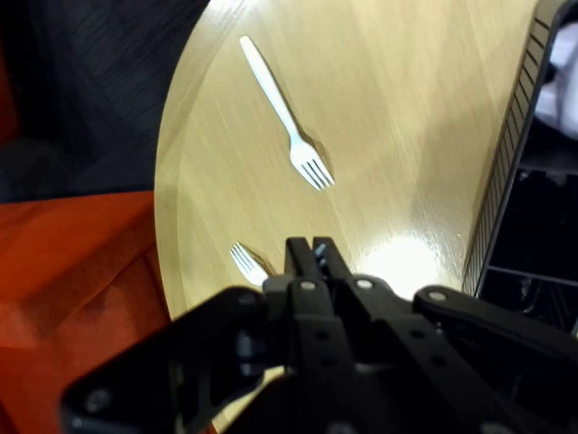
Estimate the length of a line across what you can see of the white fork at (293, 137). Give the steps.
Physical size ≈ 14.4 cm
Edge pixels: (245, 55), (323, 189)
Size in the image = √((323 − 245)² + (189 − 55)²) = 155 px
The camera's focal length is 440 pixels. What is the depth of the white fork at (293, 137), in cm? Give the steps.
Distance = focal length × physical size ÷ size in the image = 440 × 14.4 ÷ 155 = 40.9 cm
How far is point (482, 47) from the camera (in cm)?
32.5
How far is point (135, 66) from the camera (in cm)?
110.1
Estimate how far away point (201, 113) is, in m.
0.446
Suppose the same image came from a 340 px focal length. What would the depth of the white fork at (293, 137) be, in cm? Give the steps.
Distance = focal length × physical size ÷ size in the image = 340 × 14.4 ÷ 155 = 31.6 cm
